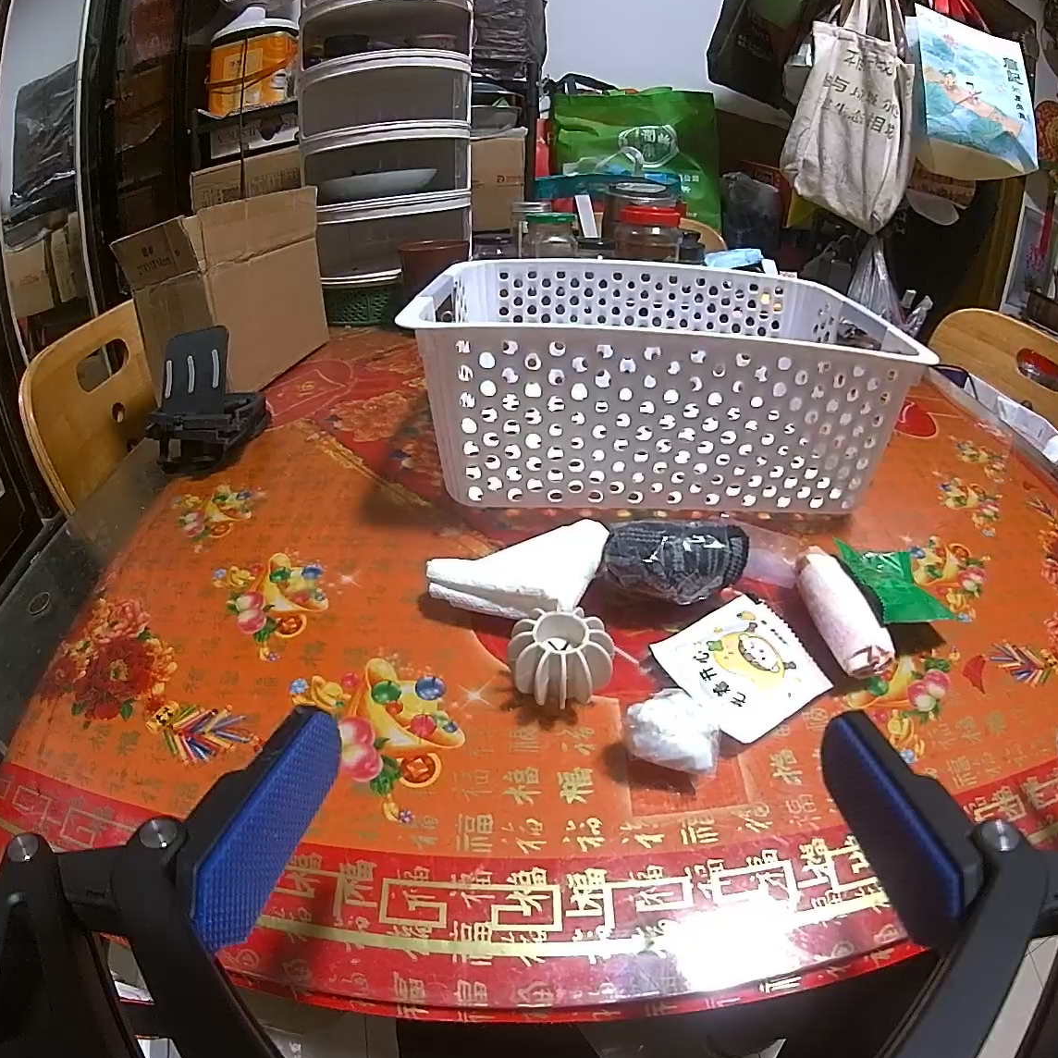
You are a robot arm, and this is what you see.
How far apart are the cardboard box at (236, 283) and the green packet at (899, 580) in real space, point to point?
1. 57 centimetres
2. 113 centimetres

1

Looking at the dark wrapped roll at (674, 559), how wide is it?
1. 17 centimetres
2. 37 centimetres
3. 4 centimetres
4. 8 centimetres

3

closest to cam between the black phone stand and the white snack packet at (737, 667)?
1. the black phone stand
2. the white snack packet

2

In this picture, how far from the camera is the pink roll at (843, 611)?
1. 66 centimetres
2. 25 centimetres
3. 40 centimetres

2

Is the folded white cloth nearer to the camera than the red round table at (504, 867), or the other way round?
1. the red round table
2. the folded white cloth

1

